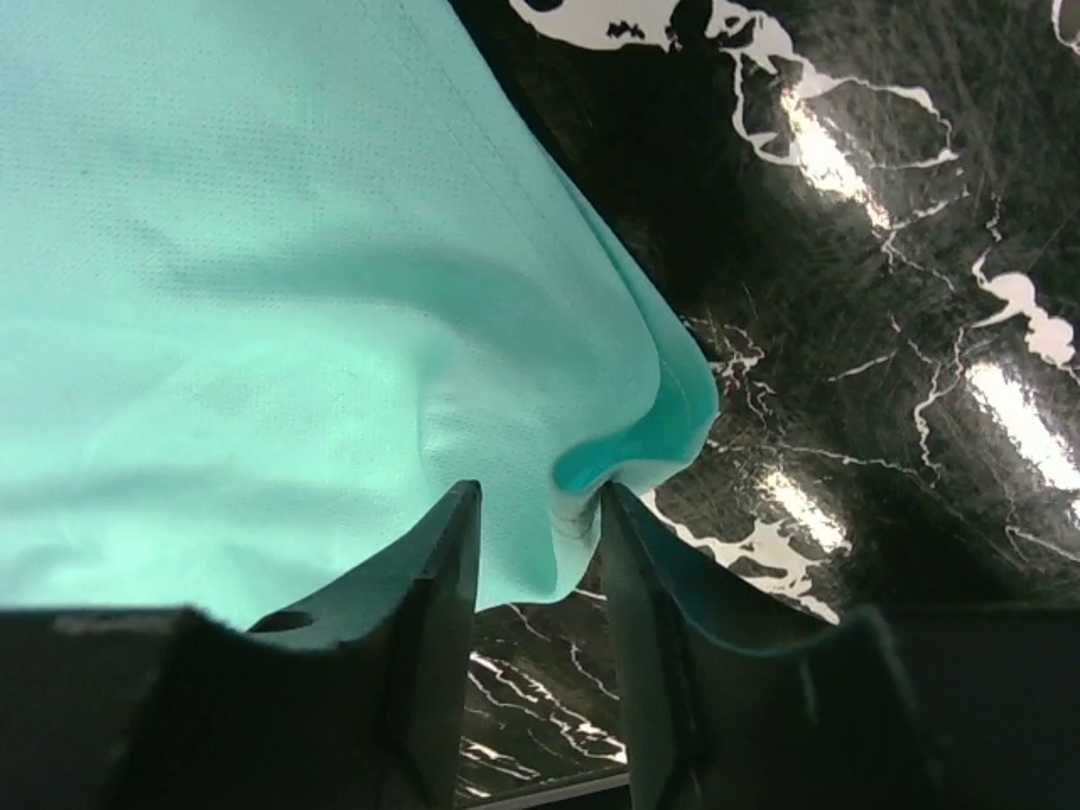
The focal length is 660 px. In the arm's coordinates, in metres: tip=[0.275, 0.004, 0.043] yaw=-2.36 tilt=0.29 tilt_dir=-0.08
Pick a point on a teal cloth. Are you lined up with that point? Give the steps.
Teal cloth: pixel (309, 291)
Spot straight below the gripper: (561, 419)
Gap right in the image ≈ -0.060 m
Gap up in the image ≈ 0.034 m
Image right, in the arm's axes = (cos(yaw), sin(yaw)) = (cos(-2.36), sin(-2.36)) = (-0.710, -0.704)
Image up, in the arm's axes = (-sin(yaw), cos(yaw)) = (0.704, -0.710)
Move = gap right · image right + gap up · image up = -0.060 · (-0.710, -0.704) + 0.034 · (0.704, -0.710) = (0.067, 0.018) m
Goal = tip + move = (0.275, 0.004) + (0.067, 0.018) = (0.342, 0.022) m
Length of the move = √(0.067² + 0.018²) = 0.069 m
Lined up (within 0.02 m)? 0.069 ≥ 0.02, so no
